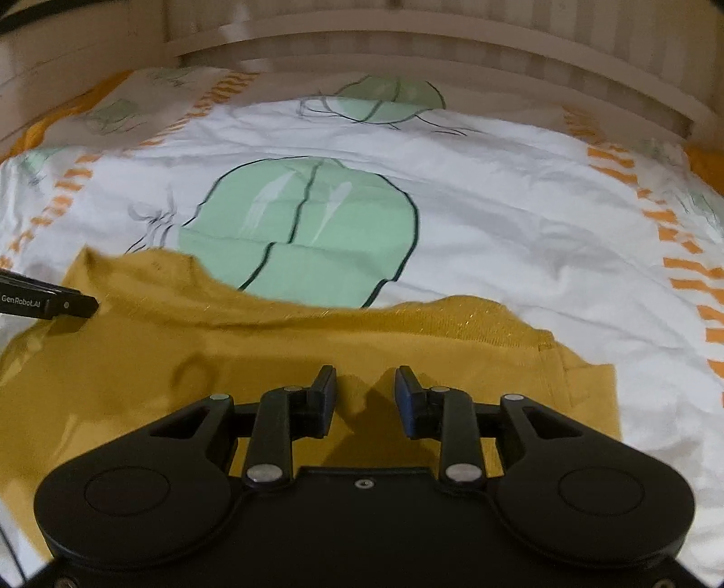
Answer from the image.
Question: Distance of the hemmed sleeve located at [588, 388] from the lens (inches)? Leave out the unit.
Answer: 5.9

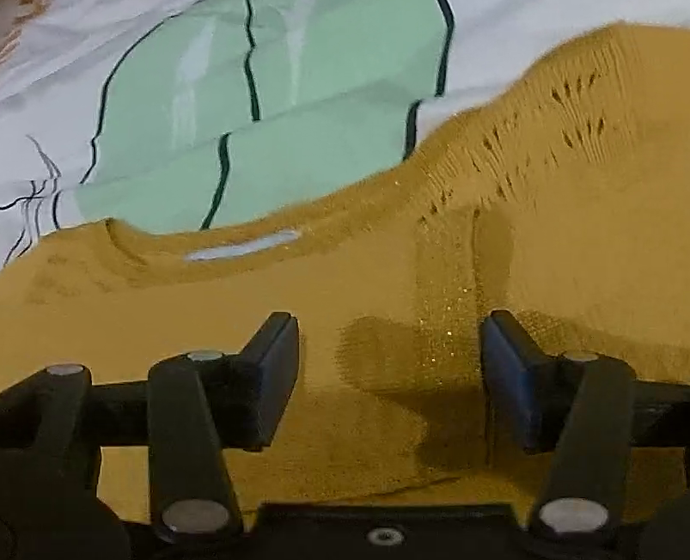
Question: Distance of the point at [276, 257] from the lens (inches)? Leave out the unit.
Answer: 8.7

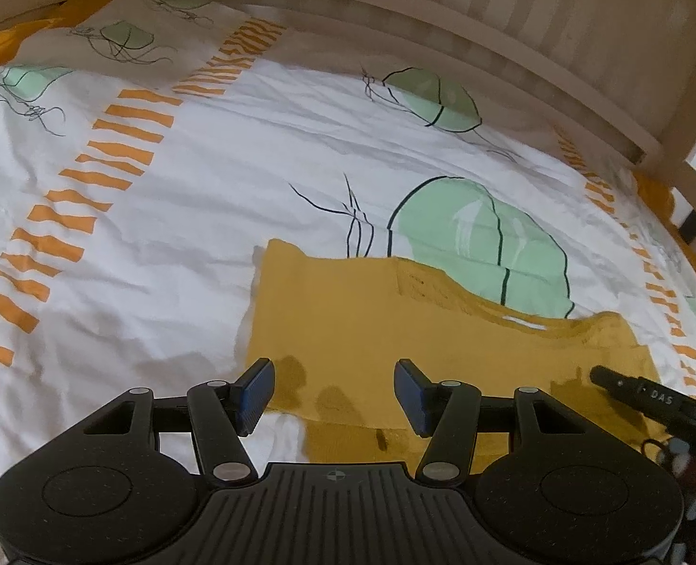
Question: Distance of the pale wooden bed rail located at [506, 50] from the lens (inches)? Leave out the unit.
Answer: 30.5

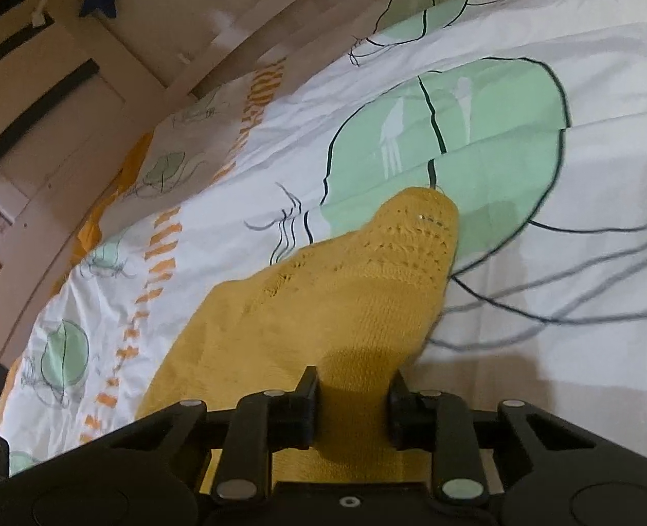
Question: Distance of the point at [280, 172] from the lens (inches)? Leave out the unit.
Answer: 16.2

